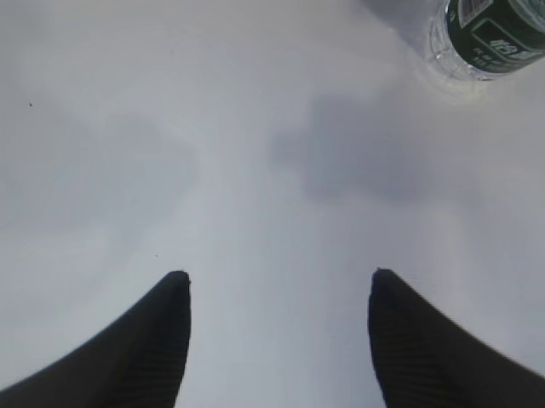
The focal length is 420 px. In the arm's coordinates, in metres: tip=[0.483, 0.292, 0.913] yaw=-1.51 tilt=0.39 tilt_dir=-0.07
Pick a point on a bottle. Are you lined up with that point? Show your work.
Bottle: pixel (483, 40)
Going straight down, the gripper lands at: (265, 246)
Gap right in the image: about 0.108 m
Gap up in the image: about 0.111 m
Image right, in the arm's axes = (cos(yaw), sin(yaw)) = (cos(-1.51), sin(-1.51)) = (0.061, -0.998)
Image up, in the arm's axes = (-sin(yaw), cos(yaw)) = (0.998, 0.061)
Move = gap right * image right + gap up * image up = 0.108 * (0.061, -0.998) + 0.111 * (0.998, 0.061) = (0.117, -0.101) m
Goal = tip + move = (0.483, 0.292) + (0.117, -0.101) = (0.600, 0.191) m
Length of the move = sqrt(0.117^2 + (-0.101)^2) = 0.155 m
Lined up (within 0.02 m)? 0.155 >= 0.02, so no
